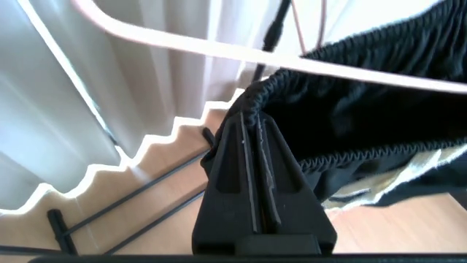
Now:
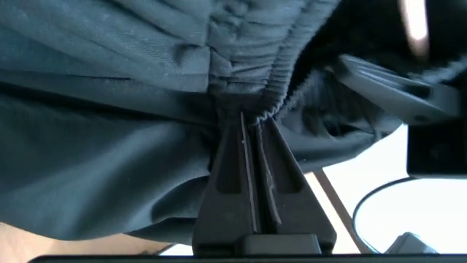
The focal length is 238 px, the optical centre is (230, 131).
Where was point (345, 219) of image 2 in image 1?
out of view
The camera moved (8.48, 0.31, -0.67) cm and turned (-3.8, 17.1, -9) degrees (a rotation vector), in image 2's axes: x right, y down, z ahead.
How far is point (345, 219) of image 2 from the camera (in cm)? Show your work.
In image 1: out of view, so can't triangulate
Depth by eye ≈ 161.6 cm
